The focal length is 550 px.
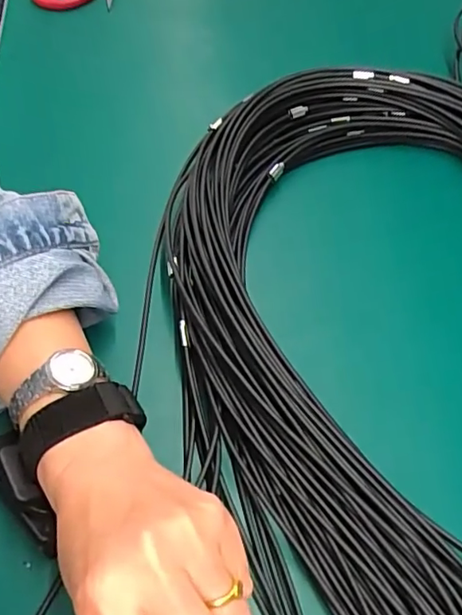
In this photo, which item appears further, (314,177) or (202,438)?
(314,177)

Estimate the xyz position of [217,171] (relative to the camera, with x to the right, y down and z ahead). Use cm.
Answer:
(-1.0, -10.1, 40.6)

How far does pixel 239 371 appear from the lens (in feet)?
1.116

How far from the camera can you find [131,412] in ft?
0.941

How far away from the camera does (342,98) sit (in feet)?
1.577

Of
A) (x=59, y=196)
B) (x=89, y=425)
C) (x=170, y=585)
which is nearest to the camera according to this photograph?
(x=170, y=585)

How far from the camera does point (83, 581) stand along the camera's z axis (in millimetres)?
194

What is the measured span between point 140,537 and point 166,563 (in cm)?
1.3

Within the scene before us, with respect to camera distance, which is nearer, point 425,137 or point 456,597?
point 456,597

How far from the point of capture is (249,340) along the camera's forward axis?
0.343 metres

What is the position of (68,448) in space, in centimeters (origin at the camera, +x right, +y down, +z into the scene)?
(-7.8, 6.7, 26.0)

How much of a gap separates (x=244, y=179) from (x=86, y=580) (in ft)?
1.046

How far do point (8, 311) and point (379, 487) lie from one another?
0.228m

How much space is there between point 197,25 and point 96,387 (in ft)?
1.371

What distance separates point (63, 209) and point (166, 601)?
24.9 cm

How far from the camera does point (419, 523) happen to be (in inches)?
12.21

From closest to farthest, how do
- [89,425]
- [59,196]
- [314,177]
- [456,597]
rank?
[89,425], [456,597], [59,196], [314,177]

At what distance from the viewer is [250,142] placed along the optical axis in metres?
0.442

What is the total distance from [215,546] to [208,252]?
204 mm

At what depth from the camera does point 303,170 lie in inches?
18.29

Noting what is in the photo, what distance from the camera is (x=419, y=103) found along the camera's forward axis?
475mm

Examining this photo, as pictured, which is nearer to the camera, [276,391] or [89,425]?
[89,425]

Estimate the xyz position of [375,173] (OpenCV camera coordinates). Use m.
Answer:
(0.119, -0.111, 0.456)
